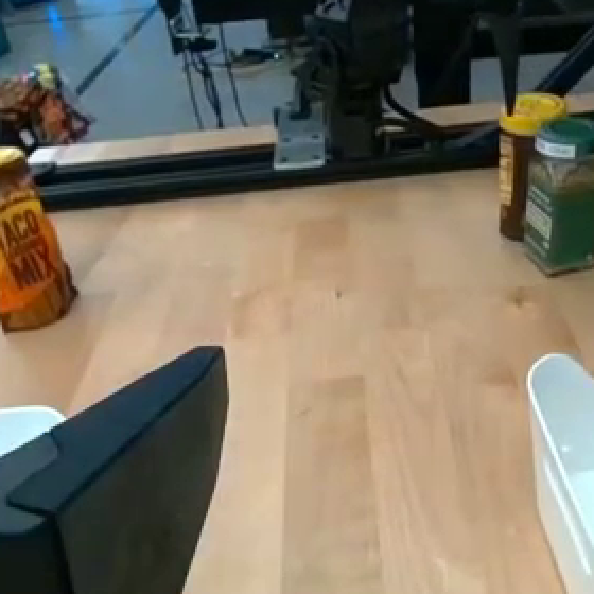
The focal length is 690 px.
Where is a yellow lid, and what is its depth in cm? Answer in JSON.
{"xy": [542, 109], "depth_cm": 50.0}
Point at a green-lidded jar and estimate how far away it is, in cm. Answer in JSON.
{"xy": [565, 208], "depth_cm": 47.6}
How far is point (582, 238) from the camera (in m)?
0.494
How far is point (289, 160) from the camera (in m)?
0.681
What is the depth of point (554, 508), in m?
0.295
